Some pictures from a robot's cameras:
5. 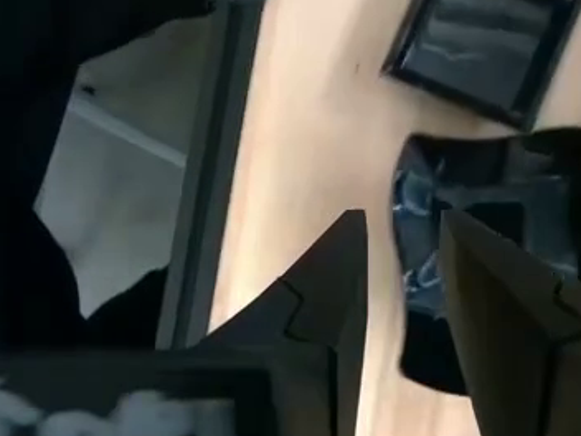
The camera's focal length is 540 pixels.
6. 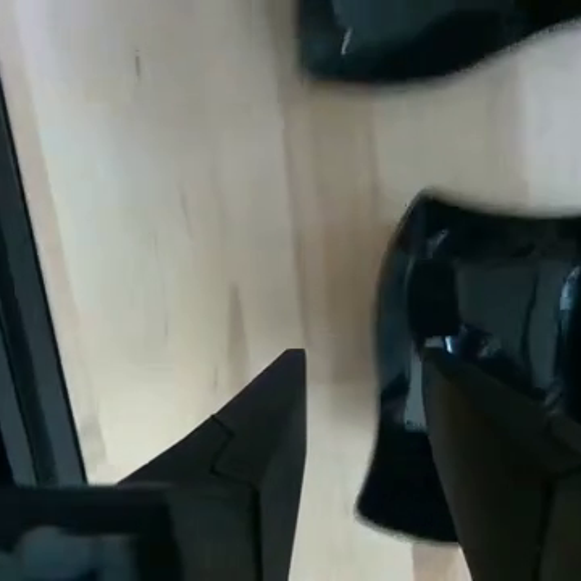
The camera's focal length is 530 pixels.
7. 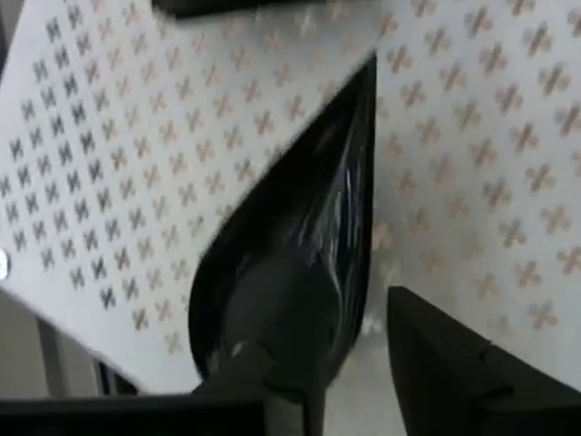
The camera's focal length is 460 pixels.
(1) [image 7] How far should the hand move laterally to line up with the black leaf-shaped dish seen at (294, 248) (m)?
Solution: Left 0.017 metres
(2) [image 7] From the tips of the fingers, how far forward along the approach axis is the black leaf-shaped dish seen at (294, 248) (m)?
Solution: 0.016 metres
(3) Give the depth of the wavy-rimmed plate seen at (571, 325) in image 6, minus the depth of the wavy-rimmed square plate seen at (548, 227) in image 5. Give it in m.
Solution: -0.061 metres
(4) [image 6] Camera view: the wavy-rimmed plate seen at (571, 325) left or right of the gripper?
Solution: Right
